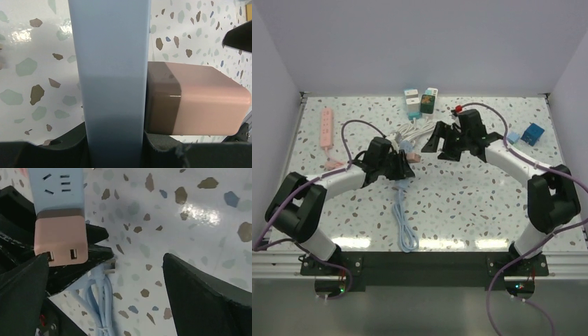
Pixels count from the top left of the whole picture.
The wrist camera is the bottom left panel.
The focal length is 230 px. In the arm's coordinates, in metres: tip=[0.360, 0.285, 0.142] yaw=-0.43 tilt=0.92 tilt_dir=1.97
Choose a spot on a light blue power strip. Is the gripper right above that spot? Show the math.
Light blue power strip: at (55, 175)
Where the gripper would land: (191, 221)
Error right in the picture ≈ -0.061 m
Error up in the picture ≈ 0.050 m
Picture right, in the arm's axes = (cos(yaw), sin(yaw)) = (cos(-0.43), sin(-0.43)) = (0.909, -0.417)
Picture up, in the arm's axes = (-sin(yaw), cos(yaw)) = (0.417, 0.909)
Move = error right × picture right + error up × picture up = -0.061 × (0.909, -0.417) + 0.050 × (0.417, 0.909) = (-0.035, 0.071) m
Target = tip + move = (0.360, 0.285) + (-0.035, 0.071) = (0.325, 0.356) m
Distance to move = √((-0.035)² + 0.071²) = 0.079 m
Lined up (within 0.02 m)? 0.079 ≥ 0.02, so no
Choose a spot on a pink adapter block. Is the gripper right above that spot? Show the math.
Pink adapter block: at (61, 238)
Where the gripper would land: (191, 221)
Error right in the picture ≈ -0.043 m
Error up in the picture ≈ 0.005 m, ignoring height (the point only appears below the landing spot because of the viewpoint)
Picture right, in the arm's axes = (cos(yaw), sin(yaw)) = (cos(-0.43), sin(-0.43)) = (0.909, -0.417)
Picture up, in the arm's axes = (-sin(yaw), cos(yaw)) = (0.417, 0.909)
Move = error right × picture right + error up × picture up = -0.043 × (0.909, -0.417) + 0.005 × (0.417, 0.909) = (-0.037, 0.022) m
Target = tip + move = (0.360, 0.285) + (-0.037, 0.022) = (0.323, 0.307) m
Distance to move = √((-0.037)² + 0.022²) = 0.043 m
Lined up (within 0.02 m)? 0.043 ≥ 0.02, so no
